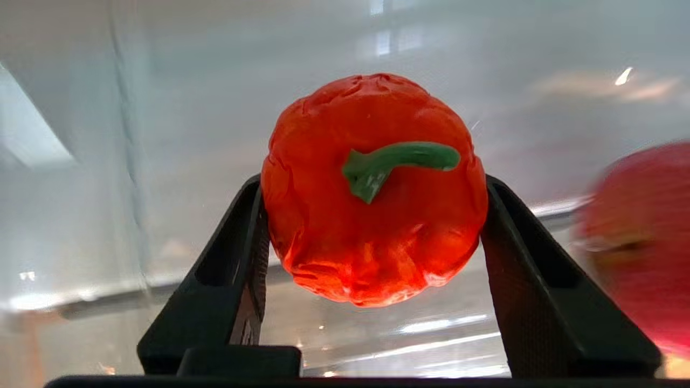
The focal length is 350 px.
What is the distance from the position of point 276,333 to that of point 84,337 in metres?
0.119

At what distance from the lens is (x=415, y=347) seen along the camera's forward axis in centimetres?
21.4

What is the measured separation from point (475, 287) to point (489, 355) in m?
0.042

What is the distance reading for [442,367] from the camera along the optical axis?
21.3 centimetres

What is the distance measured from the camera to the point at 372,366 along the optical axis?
0.215m

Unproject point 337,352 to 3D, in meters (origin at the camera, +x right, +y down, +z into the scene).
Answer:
(-0.005, 0.099, 0.215)

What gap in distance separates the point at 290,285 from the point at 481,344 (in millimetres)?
124

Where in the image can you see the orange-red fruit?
(372, 189)

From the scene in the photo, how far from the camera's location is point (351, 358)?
21.5 centimetres

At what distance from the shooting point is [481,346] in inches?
8.30

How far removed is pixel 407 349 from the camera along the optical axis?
21.4cm

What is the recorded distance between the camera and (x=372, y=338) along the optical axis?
21.5 cm

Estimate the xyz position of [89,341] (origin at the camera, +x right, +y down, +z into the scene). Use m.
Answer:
(-0.159, 0.091, 0.213)

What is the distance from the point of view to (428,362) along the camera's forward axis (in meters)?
0.214
